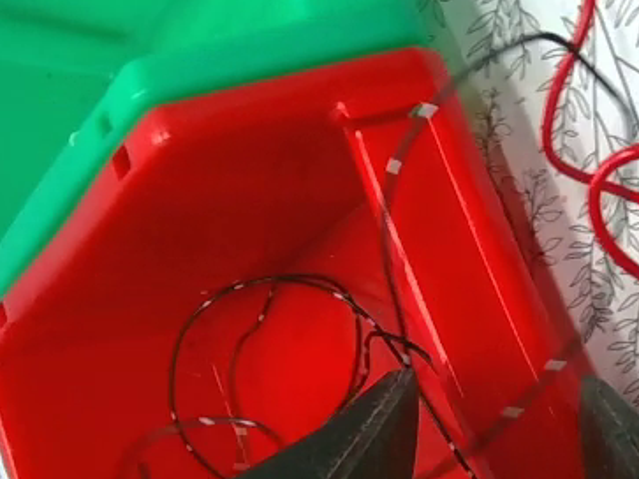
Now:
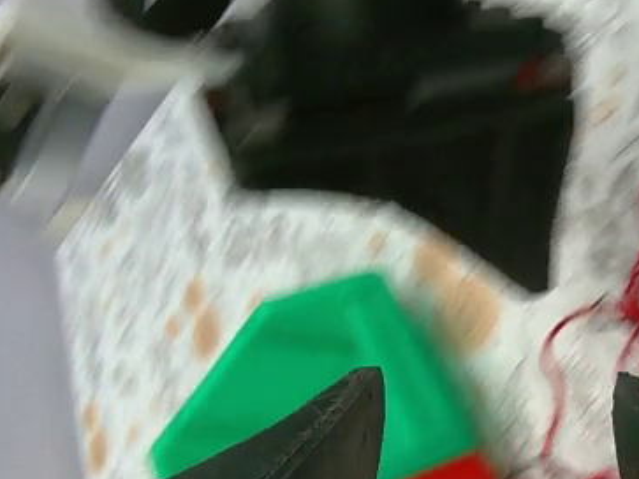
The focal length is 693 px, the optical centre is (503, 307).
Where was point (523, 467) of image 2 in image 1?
[513, 102]
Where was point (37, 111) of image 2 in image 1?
moved
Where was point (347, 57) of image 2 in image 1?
out of view
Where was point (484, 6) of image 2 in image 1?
out of view
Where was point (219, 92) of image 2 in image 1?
moved
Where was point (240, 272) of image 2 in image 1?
out of view
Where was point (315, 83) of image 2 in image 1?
out of view
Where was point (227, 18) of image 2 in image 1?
out of view
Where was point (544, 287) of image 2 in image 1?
out of view
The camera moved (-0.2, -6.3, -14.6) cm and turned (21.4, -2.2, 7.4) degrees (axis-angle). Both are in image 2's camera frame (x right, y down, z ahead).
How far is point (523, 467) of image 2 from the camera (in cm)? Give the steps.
Same point in image 1: (513, 102)
Lens distortion: small
Without the rotation = (513, 102) rotated by (-21.4, 2.2, -7.4) degrees = (530, 365)
Disparity in y = 365 - 467 = -102 px
Pixels from centre = 365 - 307 = 58 px
Depth = (focal length * move down - pixels from centre * move ahead) / disparity = (693 * (-6.3) - 58 * (-14.6)) / (-102) = (-4365.9 - (-846.8)) / (-102) = -3519.1 / (-102) = 34.5 cm
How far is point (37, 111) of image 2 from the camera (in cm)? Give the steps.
Same point in image 1: it moved, so can't triangulate
Depth ~ 15.3 cm
